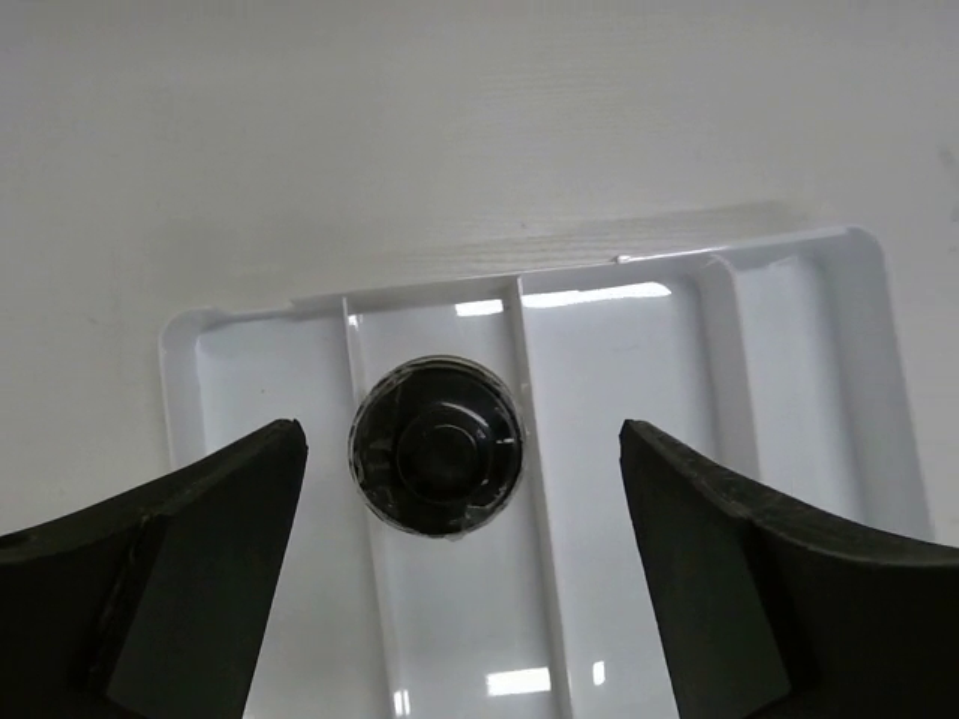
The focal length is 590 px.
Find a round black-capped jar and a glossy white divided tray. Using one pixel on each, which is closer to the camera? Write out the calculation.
Round black-capped jar: pixel (438, 427), depth ≈ 15.3 cm
Glossy white divided tray: pixel (754, 348), depth ≈ 31.3 cm
Comparison: 15.3 < 31.3
Closer: round black-capped jar
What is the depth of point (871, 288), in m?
0.291
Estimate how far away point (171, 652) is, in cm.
8.7
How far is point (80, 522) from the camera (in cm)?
8.3
